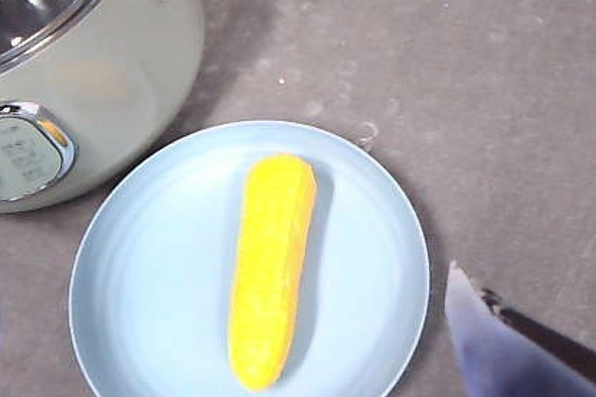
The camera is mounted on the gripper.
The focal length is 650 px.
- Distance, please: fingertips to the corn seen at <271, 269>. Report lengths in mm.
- approx 210 mm
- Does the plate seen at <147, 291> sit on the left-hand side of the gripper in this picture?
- Yes
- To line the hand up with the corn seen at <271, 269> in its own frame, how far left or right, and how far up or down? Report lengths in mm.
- The sideways and vertical offset from the gripper's axis to the corn seen at <271, 269> is 23 mm right and 98 mm down.
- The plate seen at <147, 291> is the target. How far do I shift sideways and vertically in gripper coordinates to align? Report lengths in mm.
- It's 47 mm left and 131 mm down in the gripper's frame.
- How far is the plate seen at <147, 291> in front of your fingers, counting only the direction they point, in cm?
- Close to 21.6 cm.
